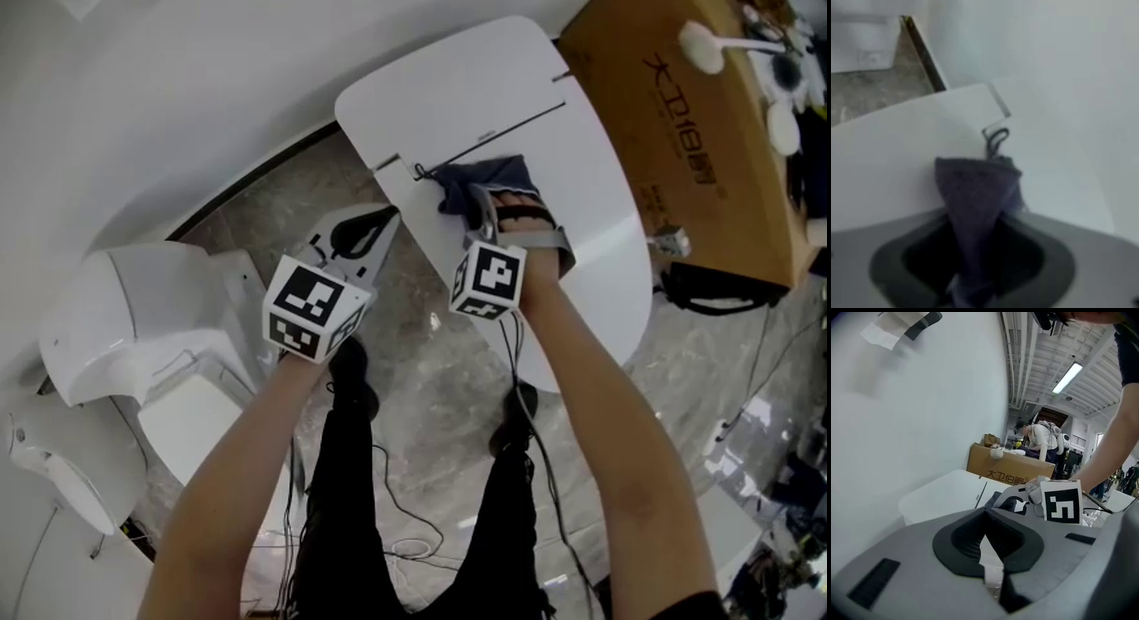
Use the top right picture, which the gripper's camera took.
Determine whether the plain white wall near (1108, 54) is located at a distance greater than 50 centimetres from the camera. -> nope
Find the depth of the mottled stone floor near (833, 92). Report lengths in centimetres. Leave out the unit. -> 42.0
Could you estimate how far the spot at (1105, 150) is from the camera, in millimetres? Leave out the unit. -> 339
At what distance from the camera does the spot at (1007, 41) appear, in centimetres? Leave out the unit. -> 38.4
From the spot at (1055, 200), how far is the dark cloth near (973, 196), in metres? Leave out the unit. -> 0.131
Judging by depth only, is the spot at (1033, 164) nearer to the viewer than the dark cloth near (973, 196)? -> nope
